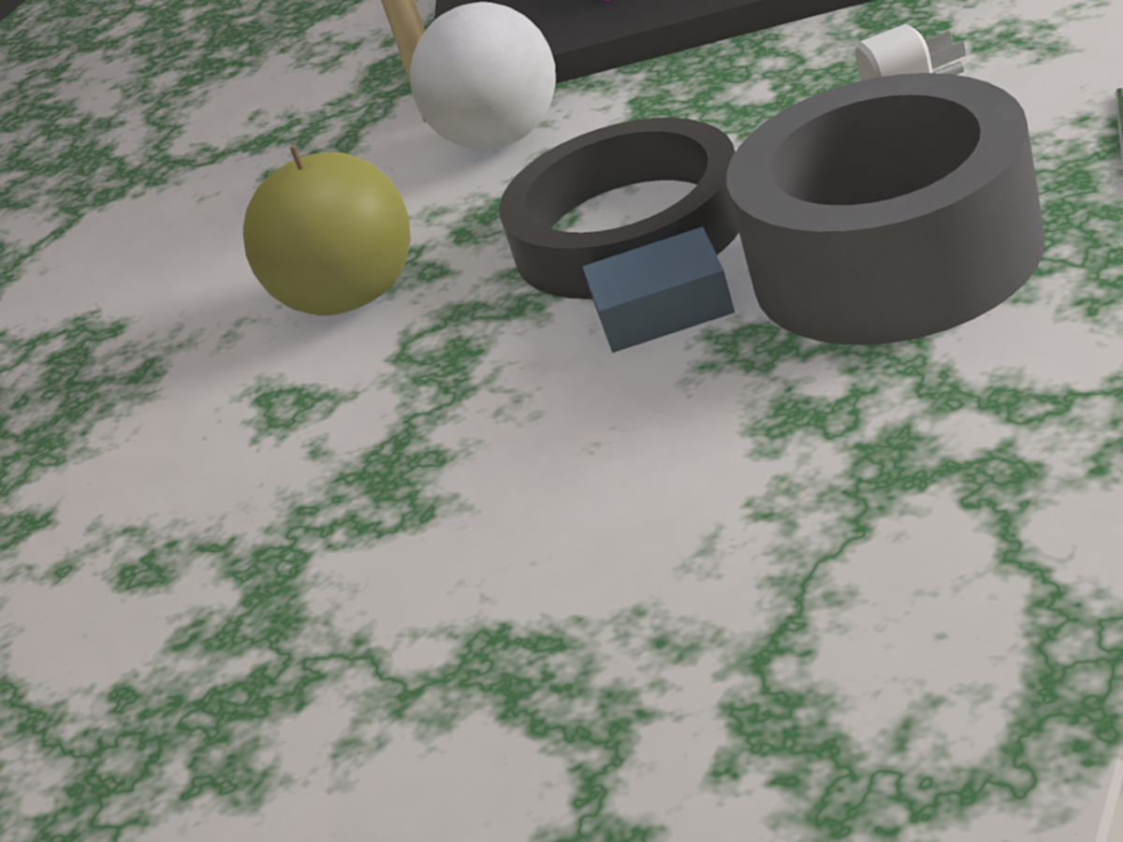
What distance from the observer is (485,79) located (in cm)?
85.3

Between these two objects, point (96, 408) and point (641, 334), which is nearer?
point (641, 334)

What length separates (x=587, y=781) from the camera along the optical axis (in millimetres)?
562

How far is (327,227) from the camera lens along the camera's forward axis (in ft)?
2.536

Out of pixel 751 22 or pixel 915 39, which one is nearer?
pixel 915 39

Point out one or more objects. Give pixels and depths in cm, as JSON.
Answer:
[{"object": "ball", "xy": [482, 76], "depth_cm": 85.3}]

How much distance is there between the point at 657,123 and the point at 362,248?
13.8cm

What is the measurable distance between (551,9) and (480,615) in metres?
0.429

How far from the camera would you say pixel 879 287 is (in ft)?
2.229

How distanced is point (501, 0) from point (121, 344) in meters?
0.284

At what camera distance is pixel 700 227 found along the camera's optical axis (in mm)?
753

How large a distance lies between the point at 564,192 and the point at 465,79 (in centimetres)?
7.3

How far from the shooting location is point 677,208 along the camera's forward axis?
761 mm

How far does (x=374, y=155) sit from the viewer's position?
0.927m

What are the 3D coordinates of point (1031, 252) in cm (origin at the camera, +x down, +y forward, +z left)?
(-6.0, 70.0, -16.7)

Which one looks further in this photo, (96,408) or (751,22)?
(751,22)

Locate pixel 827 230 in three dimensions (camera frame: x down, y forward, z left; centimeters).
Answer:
(-6.5, 67.2, -9.1)

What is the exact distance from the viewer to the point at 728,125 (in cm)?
85.5
